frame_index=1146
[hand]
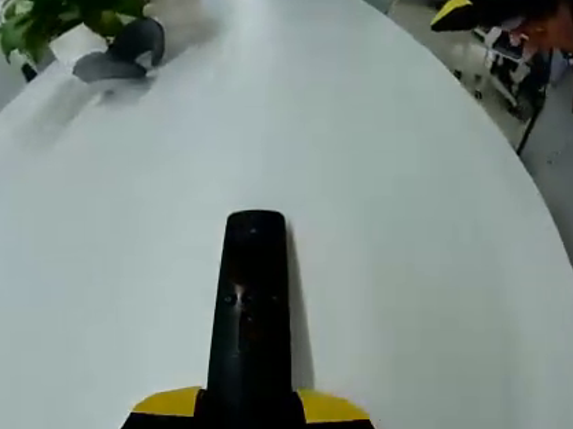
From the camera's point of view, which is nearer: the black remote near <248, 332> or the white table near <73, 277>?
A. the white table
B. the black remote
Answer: B
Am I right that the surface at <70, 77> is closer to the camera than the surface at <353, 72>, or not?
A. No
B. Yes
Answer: A
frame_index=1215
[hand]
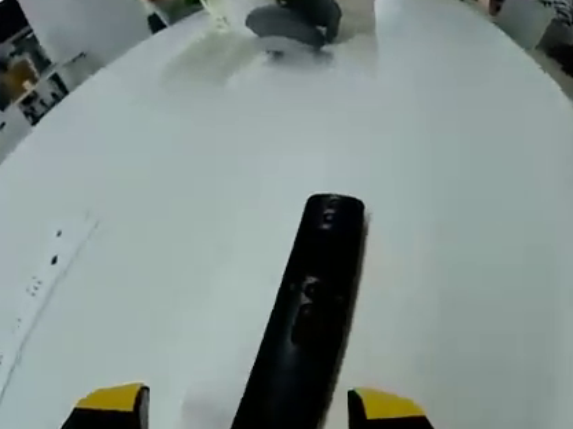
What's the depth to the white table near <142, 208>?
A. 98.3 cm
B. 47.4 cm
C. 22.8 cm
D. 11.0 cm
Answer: C
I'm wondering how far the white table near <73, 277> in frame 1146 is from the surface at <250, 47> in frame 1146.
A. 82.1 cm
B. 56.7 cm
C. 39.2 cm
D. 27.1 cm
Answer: C
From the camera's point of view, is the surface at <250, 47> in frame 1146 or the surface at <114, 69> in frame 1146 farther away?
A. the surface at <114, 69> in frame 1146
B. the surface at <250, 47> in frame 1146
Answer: B
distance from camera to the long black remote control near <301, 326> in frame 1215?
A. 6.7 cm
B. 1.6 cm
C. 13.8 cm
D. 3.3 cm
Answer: C
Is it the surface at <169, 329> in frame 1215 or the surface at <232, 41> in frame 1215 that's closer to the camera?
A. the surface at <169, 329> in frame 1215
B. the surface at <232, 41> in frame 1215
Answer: A
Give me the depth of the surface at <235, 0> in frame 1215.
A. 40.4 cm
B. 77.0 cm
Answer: A
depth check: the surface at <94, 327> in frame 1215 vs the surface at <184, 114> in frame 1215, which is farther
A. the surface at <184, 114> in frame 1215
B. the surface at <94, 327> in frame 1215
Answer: A
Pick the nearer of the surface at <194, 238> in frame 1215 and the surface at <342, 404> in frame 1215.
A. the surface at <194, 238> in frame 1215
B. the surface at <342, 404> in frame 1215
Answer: B
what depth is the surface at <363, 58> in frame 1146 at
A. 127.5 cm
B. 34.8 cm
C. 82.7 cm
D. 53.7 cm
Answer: B
